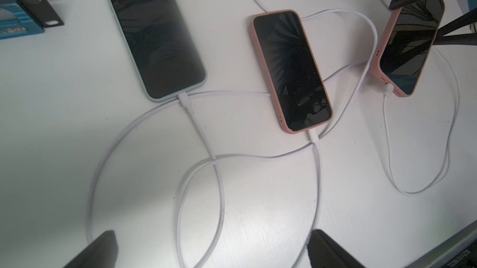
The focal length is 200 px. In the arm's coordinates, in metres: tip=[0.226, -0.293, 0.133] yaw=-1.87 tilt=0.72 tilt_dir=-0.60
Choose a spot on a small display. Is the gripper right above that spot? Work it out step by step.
Small display: pixel (154, 28)
Spot straight below the gripper: (183, 201)
Gap right in the picture ~ -0.038 m
Gap up in the picture ~ 0.179 m
Picture right, in the arm's axes = (cos(yaw), sin(yaw)) = (cos(-1.87), sin(-1.87)) = (-0.295, -0.956)
Picture up, in the arm's axes = (-sin(yaw), cos(yaw)) = (0.956, -0.295)
Move = gap right * picture right + gap up * picture up = -0.038 * (-0.295, -0.956) + 0.179 * (0.956, -0.295) = (0.182, -0.016) m
Goal = tip + move = (0.226, -0.293) + (0.182, -0.016) = (0.408, -0.309) m
Length of the move = sqrt(0.182**2 + (-0.016)**2) = 0.183 m
Lined up (within 0.02 m)? 0.183 >= 0.02, so no
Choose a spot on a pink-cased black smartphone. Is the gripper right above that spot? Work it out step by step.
Pink-cased black smartphone: pixel (290, 70)
Spot straight below the gripper: (183, 201)
Gap right in the picture ~ 0.130 m
Gap up in the picture ~ 0.146 m
Picture right, in the arm's axes = (cos(yaw), sin(yaw)) = (cos(-1.87), sin(-1.87)) = (-0.295, -0.956)
Picture up, in the arm's axes = (-sin(yaw), cos(yaw)) = (0.956, -0.295)
Move = gap right * picture right + gap up * picture up = 0.130 * (-0.295, -0.956) + 0.146 * (0.956, -0.295) = (0.101, -0.167) m
Goal = tip + move = (0.226, -0.293) + (0.101, -0.167) = (0.327, -0.460) m
Length of the move = sqrt(0.101**2 + (-0.167)**2) = 0.195 m
Lined up (within 0.02 m)? 0.195 >= 0.02, so no
